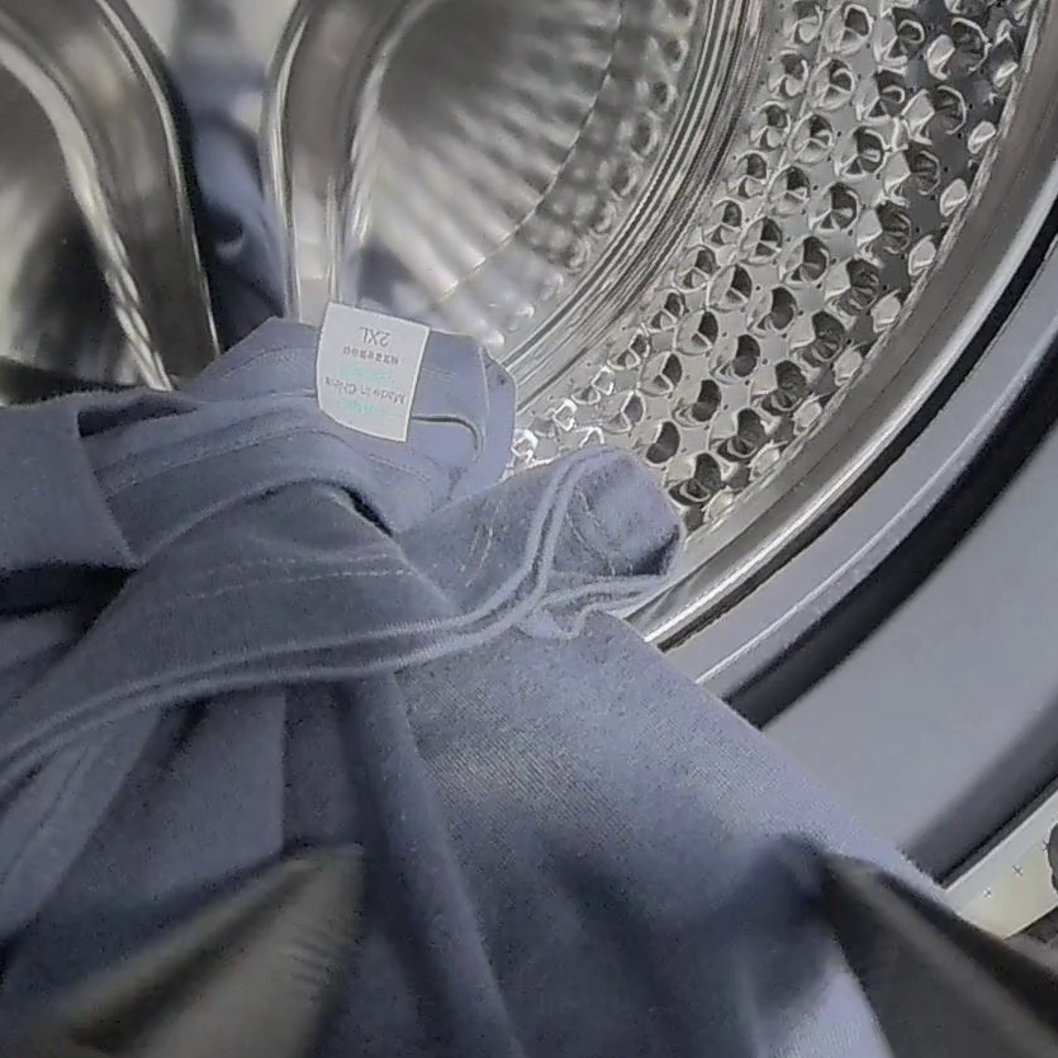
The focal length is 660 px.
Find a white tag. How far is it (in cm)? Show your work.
Position in the image: (368, 371)
Opposite edges: (317, 362), (417, 383)
Size in pixels = sqrt((417 - 317)^2 + (383 - 362)^2) = 102 px
Actual size ≈ 2.7 cm
Distance from the camera = focal length * actual size / size in pixels = 660 * 2.7 / 102 = 17.5 cm
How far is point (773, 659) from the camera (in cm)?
12.9
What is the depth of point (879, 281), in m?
0.245
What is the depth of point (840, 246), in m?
0.258
